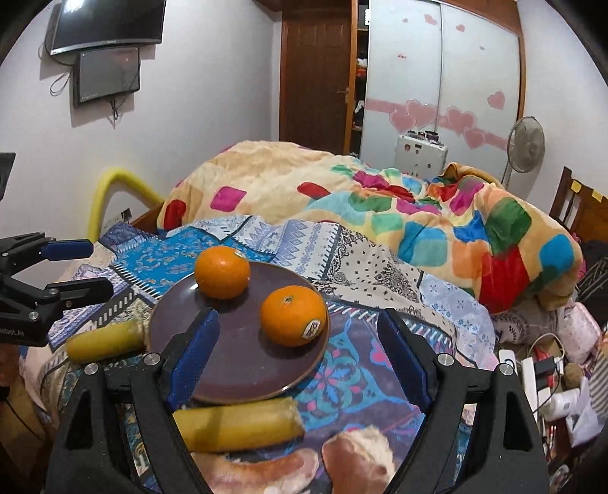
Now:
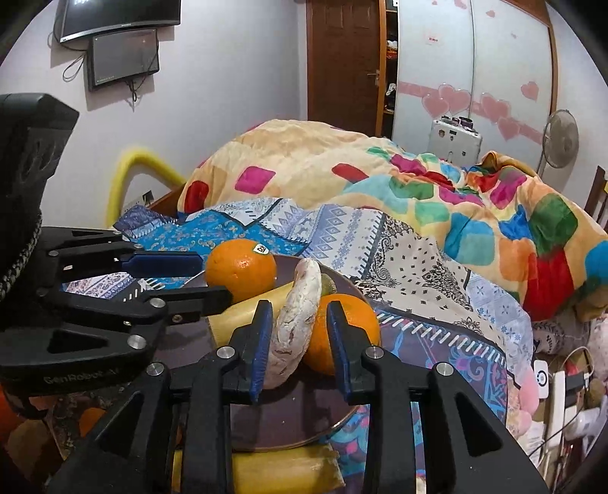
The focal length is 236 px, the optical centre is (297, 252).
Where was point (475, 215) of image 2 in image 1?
[430, 222]
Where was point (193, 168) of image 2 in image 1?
[171, 187]
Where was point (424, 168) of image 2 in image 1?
[386, 182]
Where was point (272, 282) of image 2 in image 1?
[246, 281]
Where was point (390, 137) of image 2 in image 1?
[358, 153]
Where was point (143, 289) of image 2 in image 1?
[136, 293]
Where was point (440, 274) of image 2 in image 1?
[390, 274]
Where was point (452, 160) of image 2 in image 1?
[417, 173]
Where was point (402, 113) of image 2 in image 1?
[370, 129]
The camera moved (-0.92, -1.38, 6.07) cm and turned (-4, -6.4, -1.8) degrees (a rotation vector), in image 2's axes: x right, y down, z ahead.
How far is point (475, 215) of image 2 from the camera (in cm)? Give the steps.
In image 1: (430, 222)
Lens distortion: too large to triangulate
Depth ≈ 41.4 cm
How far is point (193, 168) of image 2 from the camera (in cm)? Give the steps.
In image 1: (171, 187)
Lens distortion: too large to triangulate
Depth ≈ 137.6 cm
